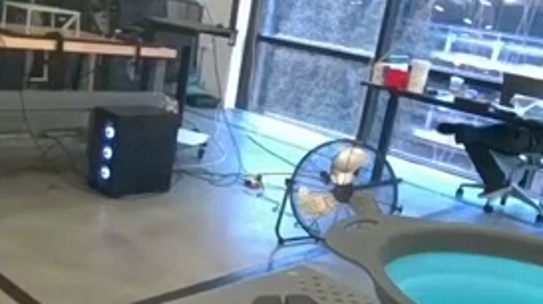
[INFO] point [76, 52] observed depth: 3.29 m
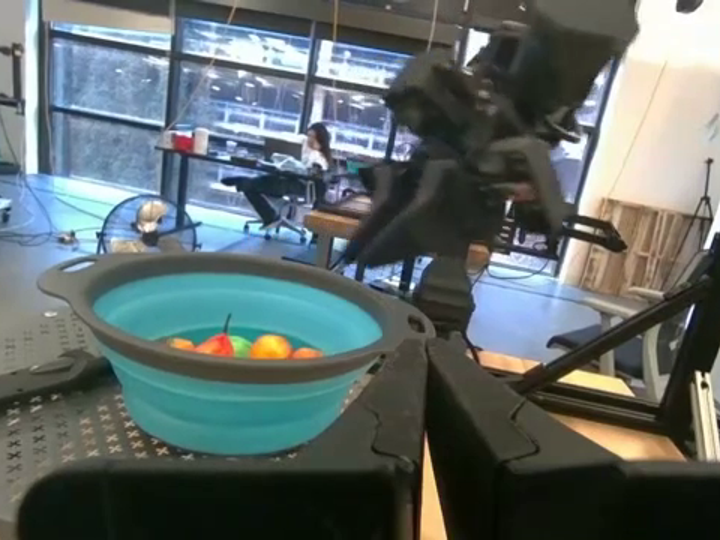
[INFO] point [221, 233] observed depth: 3.77 m
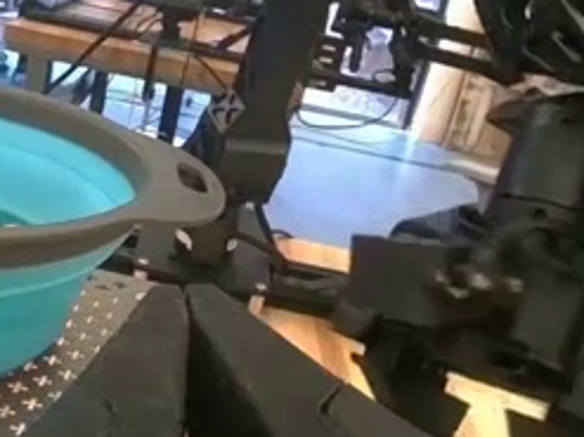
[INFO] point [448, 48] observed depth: 1.99 m
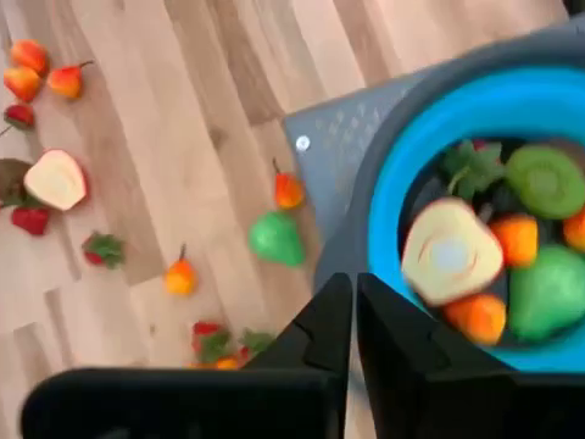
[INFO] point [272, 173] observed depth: 0.42 m
